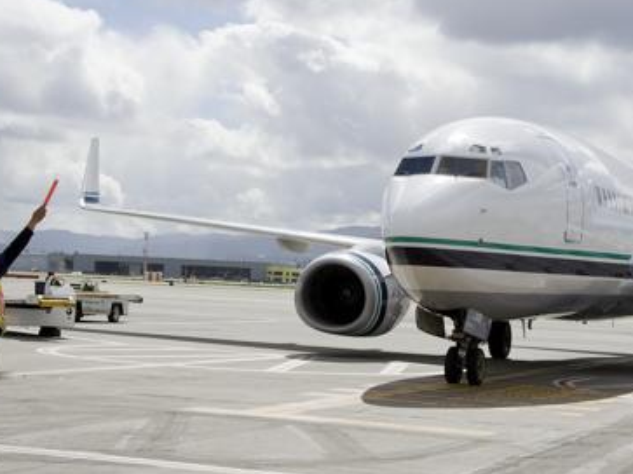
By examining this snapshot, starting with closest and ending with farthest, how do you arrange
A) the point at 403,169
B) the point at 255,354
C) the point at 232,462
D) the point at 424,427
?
the point at 232,462, the point at 424,427, the point at 403,169, the point at 255,354

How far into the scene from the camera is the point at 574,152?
20.5 m

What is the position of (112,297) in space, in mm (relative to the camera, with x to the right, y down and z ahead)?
(-6090, 1798, 34651)

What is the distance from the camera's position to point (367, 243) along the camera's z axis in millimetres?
23432

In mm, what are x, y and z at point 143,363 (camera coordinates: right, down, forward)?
(-2944, 2159, 19781)

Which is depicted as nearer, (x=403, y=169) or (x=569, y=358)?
(x=403, y=169)

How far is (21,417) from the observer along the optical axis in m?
12.0

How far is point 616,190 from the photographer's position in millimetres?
21791

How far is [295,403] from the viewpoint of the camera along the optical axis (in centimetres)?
1413

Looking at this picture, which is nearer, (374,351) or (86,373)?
(86,373)

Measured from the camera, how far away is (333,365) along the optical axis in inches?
816

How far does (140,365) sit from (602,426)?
8.90 metres

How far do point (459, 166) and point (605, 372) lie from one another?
7.31 meters

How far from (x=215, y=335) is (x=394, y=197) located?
13577 mm

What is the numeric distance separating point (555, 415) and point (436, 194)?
380 cm

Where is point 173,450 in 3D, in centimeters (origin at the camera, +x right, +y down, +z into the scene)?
(-123, 185, 1000)

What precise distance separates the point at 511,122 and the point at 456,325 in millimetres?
3890

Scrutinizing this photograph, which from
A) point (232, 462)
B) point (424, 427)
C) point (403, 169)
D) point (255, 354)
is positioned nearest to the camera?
point (232, 462)

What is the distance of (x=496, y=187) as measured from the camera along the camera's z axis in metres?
16.9

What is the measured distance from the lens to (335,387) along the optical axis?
16.4m

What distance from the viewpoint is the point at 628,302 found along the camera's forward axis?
74.0 ft

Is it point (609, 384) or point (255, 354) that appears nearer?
point (609, 384)

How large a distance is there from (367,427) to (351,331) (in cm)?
964
